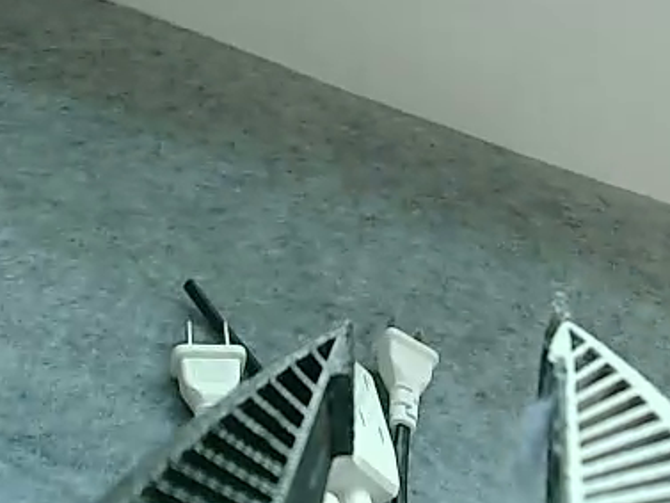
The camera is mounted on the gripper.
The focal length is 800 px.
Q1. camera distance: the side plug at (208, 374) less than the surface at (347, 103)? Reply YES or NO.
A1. YES

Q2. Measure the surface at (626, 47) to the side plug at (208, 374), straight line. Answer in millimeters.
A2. 285 mm

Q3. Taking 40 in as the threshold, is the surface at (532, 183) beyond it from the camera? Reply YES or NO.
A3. NO

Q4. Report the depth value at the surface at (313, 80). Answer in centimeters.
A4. 44.9 cm

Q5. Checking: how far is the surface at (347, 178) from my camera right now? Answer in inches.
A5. 15.0 in

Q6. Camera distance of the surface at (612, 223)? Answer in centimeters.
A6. 41.0 cm

